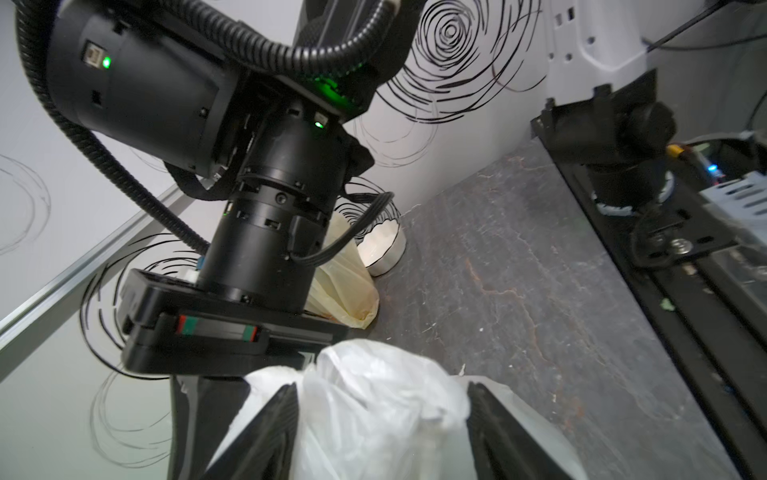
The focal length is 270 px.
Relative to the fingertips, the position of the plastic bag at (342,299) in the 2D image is higher.
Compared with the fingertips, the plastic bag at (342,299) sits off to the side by 3 inches to the left.
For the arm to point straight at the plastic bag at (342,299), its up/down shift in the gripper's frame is 8 inches down.
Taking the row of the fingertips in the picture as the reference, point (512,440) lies below it.
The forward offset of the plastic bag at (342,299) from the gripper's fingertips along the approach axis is 12 inches.
